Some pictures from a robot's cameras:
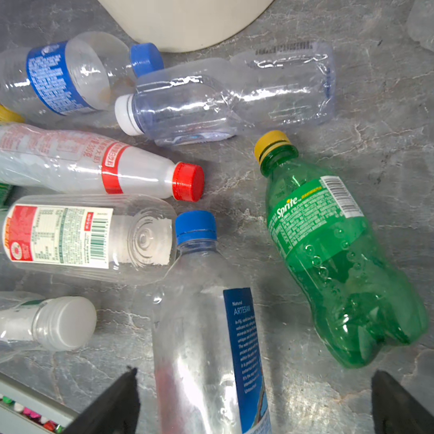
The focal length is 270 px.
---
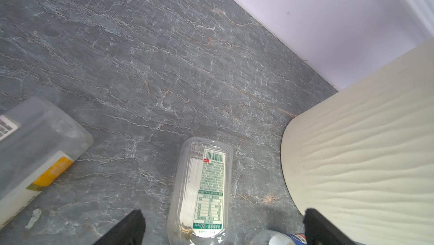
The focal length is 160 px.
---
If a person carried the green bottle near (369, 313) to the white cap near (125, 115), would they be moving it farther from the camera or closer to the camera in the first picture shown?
farther
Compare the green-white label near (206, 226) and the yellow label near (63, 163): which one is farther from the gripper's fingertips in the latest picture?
the yellow label
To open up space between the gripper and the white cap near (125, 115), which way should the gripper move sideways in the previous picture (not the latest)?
right
